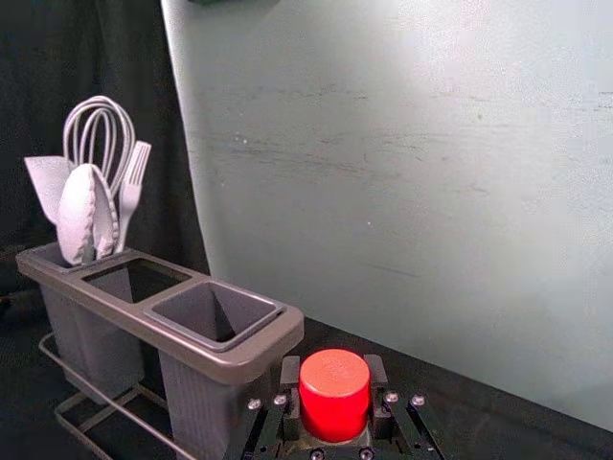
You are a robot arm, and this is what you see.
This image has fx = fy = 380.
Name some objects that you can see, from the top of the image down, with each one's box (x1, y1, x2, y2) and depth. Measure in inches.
1. white fork: [115, 141, 151, 253], 10.4 in
2. white spatula: [25, 156, 74, 225], 11.7 in
3. gray utensil holder: [17, 243, 304, 460], 9.4 in

